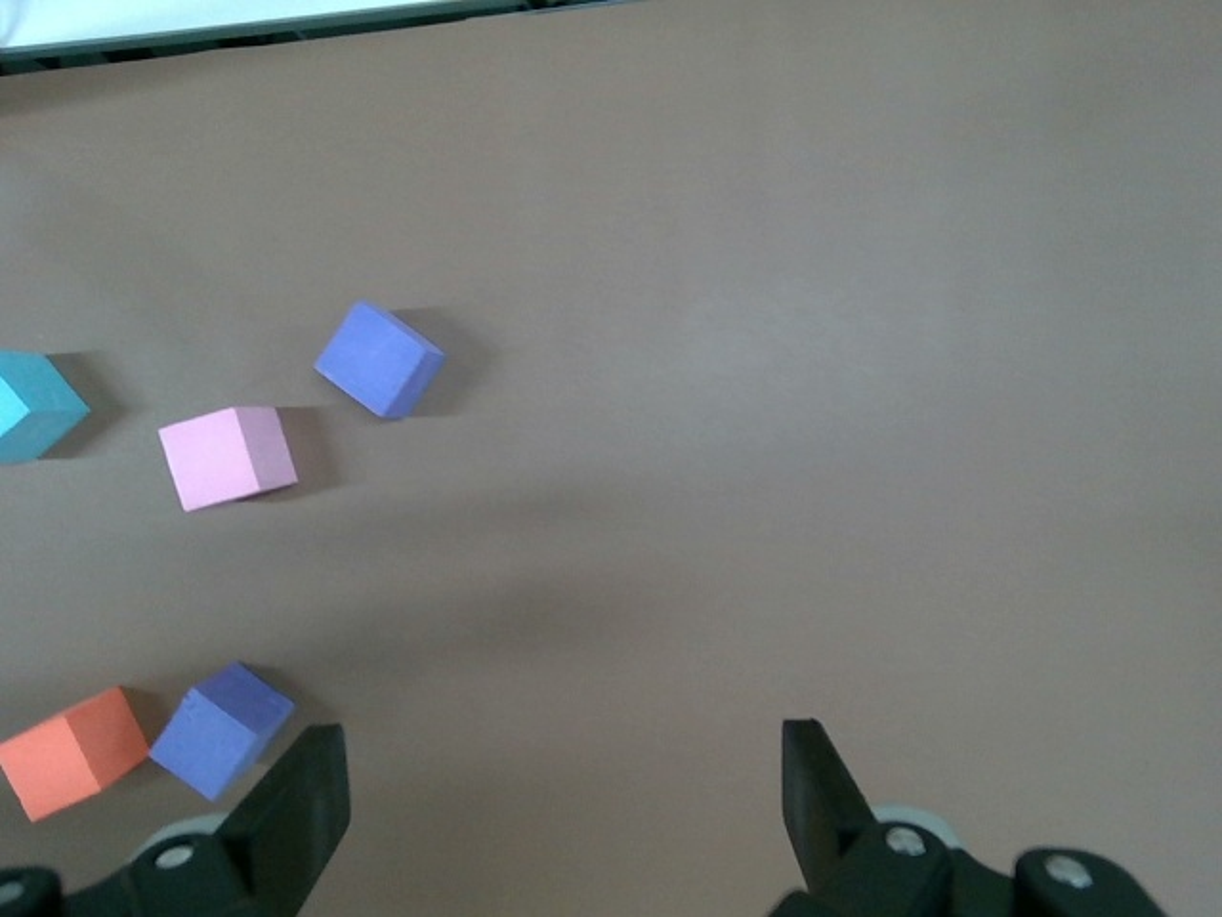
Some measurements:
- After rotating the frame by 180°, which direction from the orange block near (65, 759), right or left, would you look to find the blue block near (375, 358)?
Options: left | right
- left
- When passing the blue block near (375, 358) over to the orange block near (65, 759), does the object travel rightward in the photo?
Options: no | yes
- no
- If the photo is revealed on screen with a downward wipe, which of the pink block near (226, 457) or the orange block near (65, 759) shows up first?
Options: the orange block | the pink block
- the pink block
